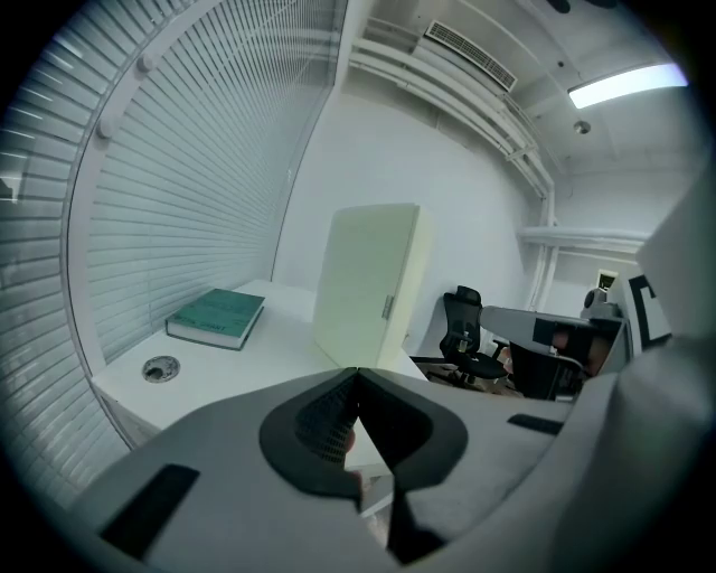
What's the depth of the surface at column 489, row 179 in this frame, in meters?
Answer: Approximately 1.59 meters.
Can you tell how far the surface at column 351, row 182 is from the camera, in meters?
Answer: Approximately 1.30 meters.
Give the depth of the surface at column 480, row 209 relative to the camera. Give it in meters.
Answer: Approximately 1.64 meters.
